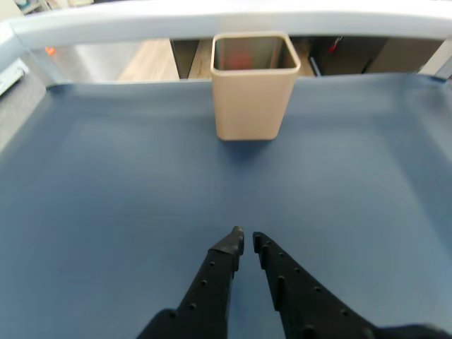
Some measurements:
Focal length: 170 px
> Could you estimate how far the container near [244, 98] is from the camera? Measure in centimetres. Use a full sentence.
The container near [244, 98] sits 17.4 cm from the camera.
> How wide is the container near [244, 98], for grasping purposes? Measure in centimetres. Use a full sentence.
For the container near [244, 98], the width is 7.6 cm.
